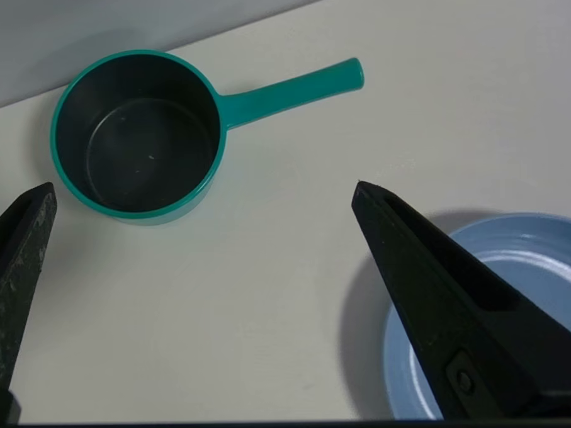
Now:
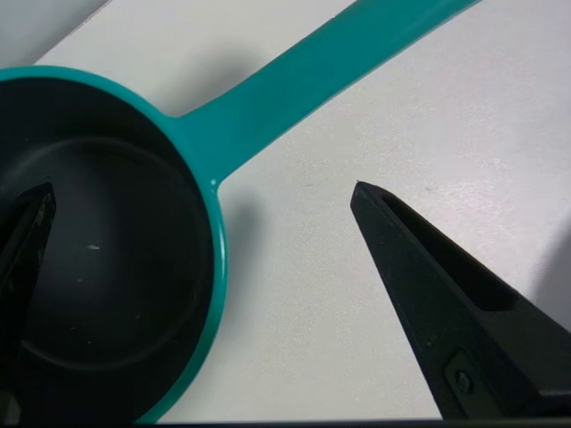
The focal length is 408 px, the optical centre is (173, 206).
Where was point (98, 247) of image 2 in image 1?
[153, 157]
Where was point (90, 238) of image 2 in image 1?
[150, 155]
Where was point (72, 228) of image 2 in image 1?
[142, 147]
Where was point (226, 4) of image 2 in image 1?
[268, 62]
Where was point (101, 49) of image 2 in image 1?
[192, 61]
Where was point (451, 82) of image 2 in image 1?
[369, 143]
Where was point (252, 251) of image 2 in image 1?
[234, 192]
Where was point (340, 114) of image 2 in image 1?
[306, 139]
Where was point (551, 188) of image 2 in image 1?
hidden
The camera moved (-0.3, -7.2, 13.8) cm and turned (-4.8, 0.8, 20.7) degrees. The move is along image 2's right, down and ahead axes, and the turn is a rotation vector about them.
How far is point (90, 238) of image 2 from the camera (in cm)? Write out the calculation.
Match in image 1: (150, 155)
Lens distortion: small
With the camera's turn undone = (150, 155) rotated by (4.8, -0.8, -20.7) degrees = (121, 133)
Parallax in y = 133 - 238 = -105 px
Pixels from centre = 133 - 206 = -73 px
Depth = (focal length * move down - pixels from centre * move ahead) / parallax = (408 * (-7.2) - (-73) * 13.8) / (-105) = (-2937.6 - (-1007.4)) / (-105) = -1930.2 / (-105) = 18.4 cm
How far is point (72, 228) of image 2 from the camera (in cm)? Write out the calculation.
Match in image 1: (142, 147)
Lens distortion: small
With the camera's turn undone = (142, 147) rotated by (4.8, -0.8, -20.7) degrees = (111, 128)
Parallax in y = 128 - 228 = -100 px
Pixels from centre = 128 - 206 = -78 px
Depth = (focal length * move down - pixels from centre * move ahead) / parallax = (408 * (-7.2) - (-78) * 13.8) / (-100) = (-2937.6 - (-1076.4)) / (-100) = -1861.2 / (-100) = 18.6 cm
